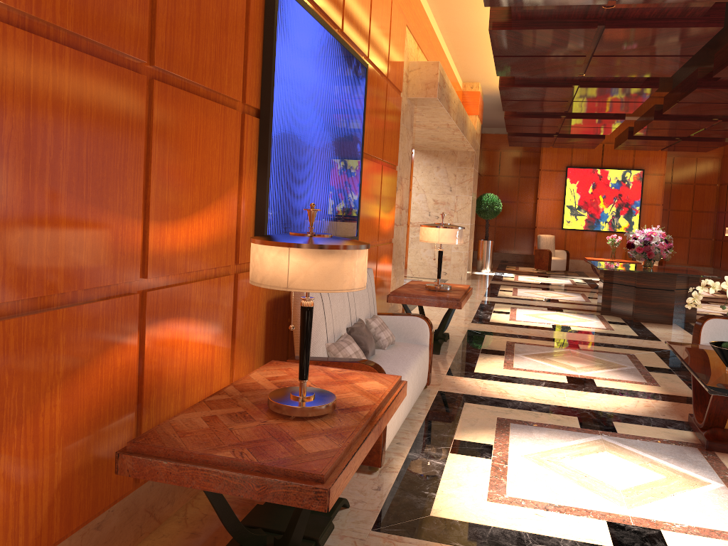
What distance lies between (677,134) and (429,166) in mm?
5067

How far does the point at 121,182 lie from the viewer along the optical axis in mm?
2205

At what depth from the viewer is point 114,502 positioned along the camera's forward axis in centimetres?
233

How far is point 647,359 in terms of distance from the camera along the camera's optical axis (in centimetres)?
658

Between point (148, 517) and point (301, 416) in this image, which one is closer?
point (301, 416)

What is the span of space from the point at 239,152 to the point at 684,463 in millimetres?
3139

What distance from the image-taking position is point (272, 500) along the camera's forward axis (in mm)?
1894

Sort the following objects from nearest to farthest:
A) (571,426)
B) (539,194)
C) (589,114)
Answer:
(571,426) → (589,114) → (539,194)

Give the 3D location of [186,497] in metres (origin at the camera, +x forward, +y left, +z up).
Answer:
(2.91, 0.82, -1.15)

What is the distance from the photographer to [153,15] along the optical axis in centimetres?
234

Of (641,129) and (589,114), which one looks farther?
(641,129)

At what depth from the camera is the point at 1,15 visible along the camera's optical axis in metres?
1.69

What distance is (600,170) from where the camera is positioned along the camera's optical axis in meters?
17.1

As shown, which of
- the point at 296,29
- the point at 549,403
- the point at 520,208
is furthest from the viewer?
the point at 520,208

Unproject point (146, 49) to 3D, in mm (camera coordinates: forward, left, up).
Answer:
(2291, 790, 722)

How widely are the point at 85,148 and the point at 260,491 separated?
3.96 ft

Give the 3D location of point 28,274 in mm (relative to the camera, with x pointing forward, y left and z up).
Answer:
(1815, 966, -78)

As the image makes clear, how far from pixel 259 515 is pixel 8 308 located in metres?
1.37

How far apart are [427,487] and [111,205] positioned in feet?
6.91

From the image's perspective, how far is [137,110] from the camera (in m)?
2.26

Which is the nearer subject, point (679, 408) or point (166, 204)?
point (166, 204)

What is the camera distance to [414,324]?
16.2 ft

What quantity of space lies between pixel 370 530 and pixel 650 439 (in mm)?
2298
